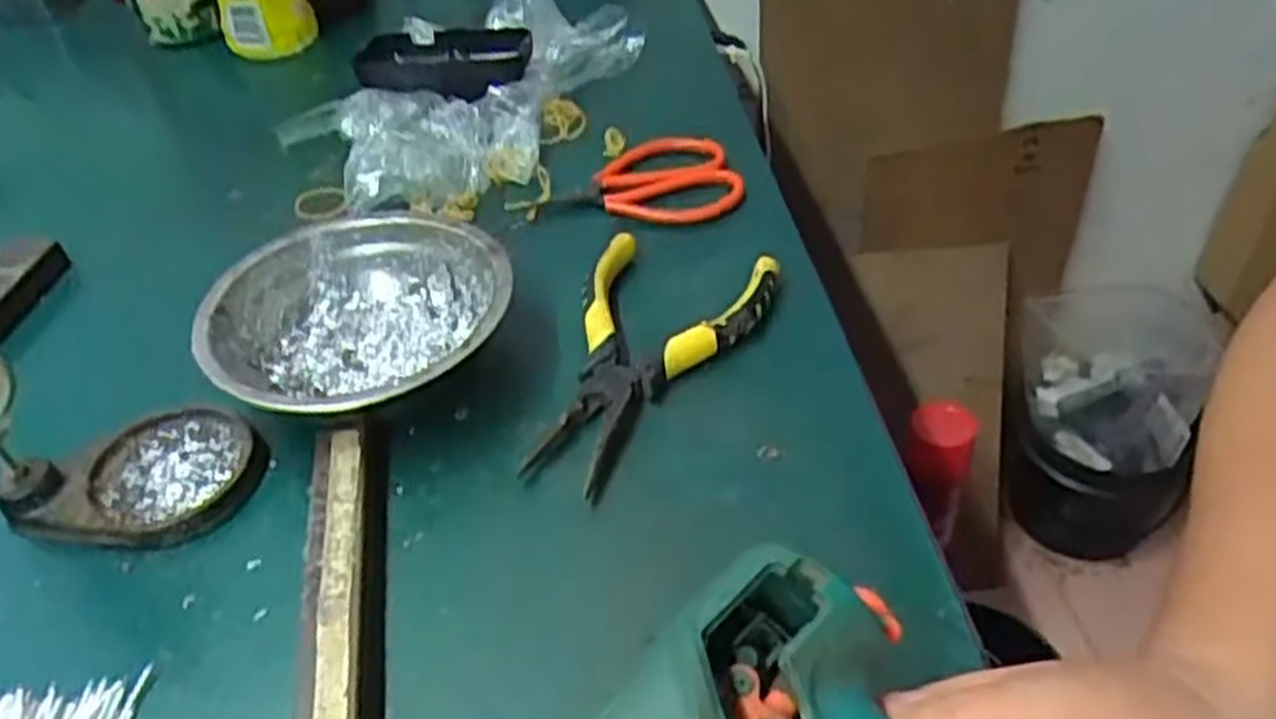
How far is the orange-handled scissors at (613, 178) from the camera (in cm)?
47.8
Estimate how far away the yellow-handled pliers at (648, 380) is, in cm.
39.2
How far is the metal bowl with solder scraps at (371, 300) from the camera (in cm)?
39.6
